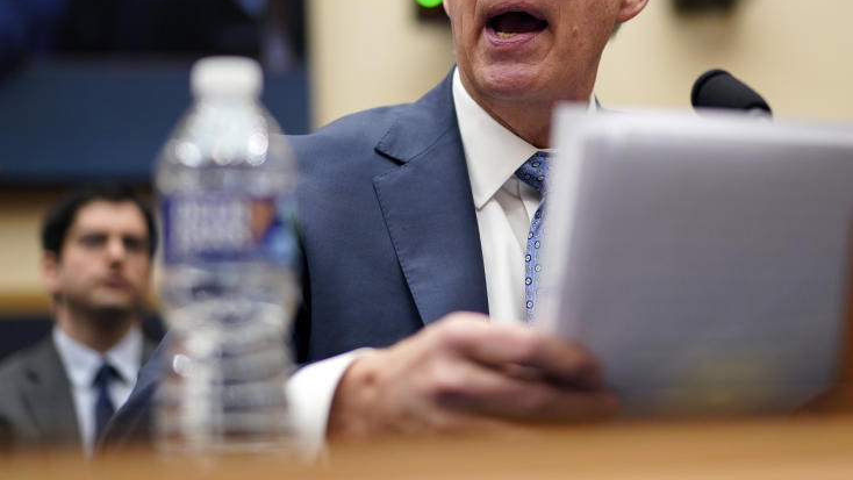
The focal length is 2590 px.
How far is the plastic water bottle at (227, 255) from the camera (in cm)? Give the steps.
Edges: (224, 56), (229, 450)
Physical span ≈ 19.1 cm
Span in pixels = √((229 − 224)² + (450 − 56)²) = 394 px
Depth = focal length × physical span / span in pixels = 2590 × 19.1 / 394 = 125.6 cm
